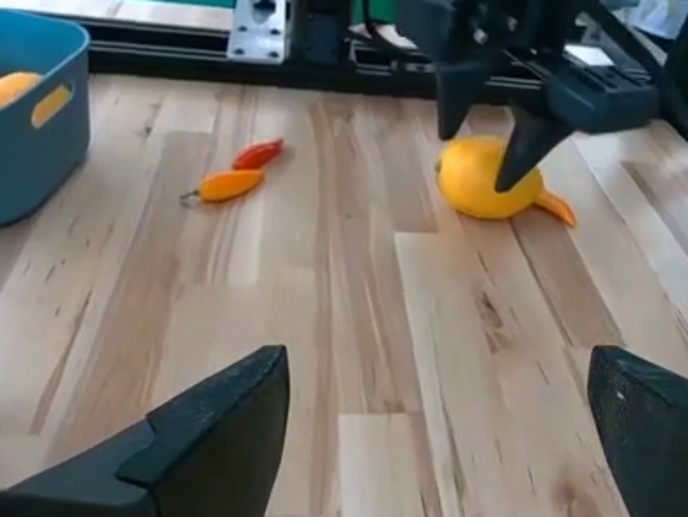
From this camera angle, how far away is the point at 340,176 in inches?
17.20

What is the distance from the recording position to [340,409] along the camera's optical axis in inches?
11.11

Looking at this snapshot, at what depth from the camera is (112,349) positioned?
0.300m

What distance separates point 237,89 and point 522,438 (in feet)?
1.275

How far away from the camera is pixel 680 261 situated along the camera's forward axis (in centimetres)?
39.7

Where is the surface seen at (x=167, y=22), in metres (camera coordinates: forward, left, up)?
(0.596, 0.176, 0.236)

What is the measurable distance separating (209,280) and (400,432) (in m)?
0.144

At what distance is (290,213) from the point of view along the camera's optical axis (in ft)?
1.304

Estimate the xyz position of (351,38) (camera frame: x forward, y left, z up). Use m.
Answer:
(0.525, -0.007, 0.199)

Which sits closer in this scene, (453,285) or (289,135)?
(453,285)

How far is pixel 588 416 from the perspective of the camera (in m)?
0.290

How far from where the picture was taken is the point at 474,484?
25.7cm

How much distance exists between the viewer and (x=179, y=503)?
0.204 feet

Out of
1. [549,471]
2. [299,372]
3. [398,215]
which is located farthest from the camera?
[398,215]

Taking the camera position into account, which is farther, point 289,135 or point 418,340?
point 289,135

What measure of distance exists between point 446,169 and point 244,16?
0.316 meters

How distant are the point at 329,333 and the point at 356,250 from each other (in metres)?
0.074

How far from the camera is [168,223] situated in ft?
1.241

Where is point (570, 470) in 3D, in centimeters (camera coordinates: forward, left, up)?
(26.6, -11.0, -10.3)

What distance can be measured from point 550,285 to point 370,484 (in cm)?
18.5

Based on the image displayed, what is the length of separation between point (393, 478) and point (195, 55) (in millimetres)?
418

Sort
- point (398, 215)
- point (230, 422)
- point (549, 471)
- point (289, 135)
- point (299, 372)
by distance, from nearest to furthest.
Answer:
1. point (230, 422)
2. point (549, 471)
3. point (299, 372)
4. point (398, 215)
5. point (289, 135)

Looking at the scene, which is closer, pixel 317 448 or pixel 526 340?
pixel 317 448
